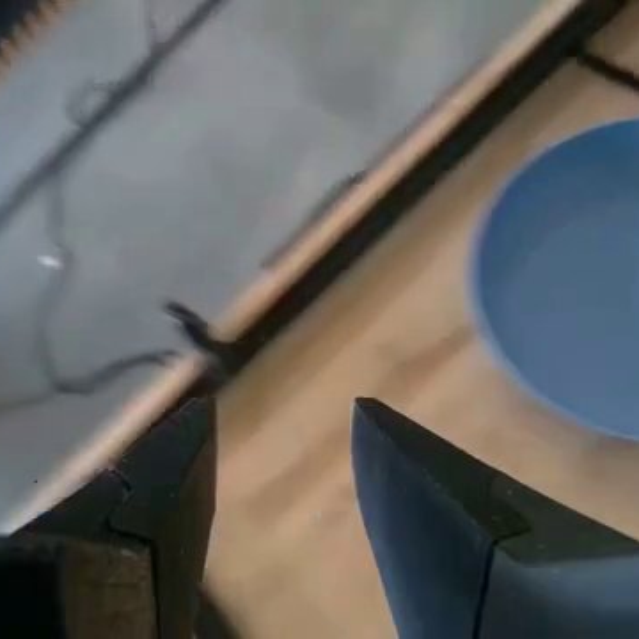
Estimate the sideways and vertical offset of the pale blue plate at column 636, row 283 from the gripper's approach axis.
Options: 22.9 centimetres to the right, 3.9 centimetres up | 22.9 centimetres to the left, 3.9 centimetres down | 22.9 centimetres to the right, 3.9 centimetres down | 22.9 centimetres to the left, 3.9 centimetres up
22.9 centimetres to the right, 3.9 centimetres down
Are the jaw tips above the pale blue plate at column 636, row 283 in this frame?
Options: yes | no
no
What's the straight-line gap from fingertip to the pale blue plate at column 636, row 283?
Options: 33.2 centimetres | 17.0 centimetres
33.2 centimetres
